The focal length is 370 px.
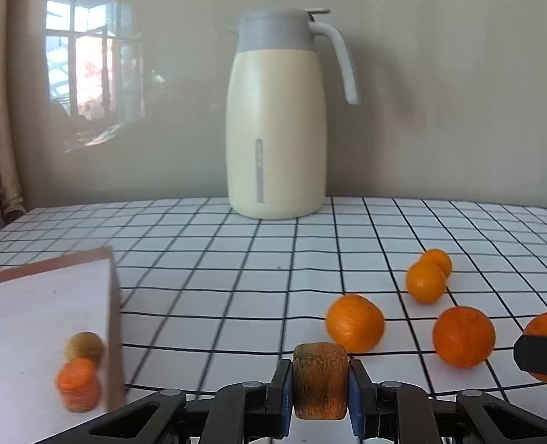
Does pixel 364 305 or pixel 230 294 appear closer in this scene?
pixel 364 305

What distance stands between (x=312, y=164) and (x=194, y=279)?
0.220 metres

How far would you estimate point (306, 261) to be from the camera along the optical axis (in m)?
0.362

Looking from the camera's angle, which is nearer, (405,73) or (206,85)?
(405,73)

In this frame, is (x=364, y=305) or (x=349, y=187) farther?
(x=349, y=187)

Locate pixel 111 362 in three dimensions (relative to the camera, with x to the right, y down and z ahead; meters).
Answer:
(-0.091, 0.072, 0.178)

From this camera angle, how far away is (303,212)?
1.569 feet

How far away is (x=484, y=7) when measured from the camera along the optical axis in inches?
18.19

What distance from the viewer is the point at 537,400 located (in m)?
0.165

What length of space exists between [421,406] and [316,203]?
1.382ft

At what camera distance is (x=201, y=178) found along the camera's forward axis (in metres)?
0.615

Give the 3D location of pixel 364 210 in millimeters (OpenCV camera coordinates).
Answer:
(126, -18, 504)

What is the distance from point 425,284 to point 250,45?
34.3 centimetres

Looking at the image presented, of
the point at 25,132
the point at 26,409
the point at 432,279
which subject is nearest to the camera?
the point at 26,409

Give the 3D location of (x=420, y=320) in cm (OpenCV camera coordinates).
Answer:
(11.2, 7.4, 25.9)

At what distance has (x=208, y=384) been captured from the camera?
0.209m

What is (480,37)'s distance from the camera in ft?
1.581

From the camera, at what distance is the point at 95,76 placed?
1.893ft

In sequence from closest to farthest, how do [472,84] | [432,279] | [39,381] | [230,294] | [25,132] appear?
[39,381]
[432,279]
[230,294]
[472,84]
[25,132]

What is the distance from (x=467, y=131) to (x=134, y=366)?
1.879ft

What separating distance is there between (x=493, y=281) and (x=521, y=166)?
0.355 metres

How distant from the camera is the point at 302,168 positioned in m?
0.460

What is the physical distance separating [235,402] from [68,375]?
15.2cm
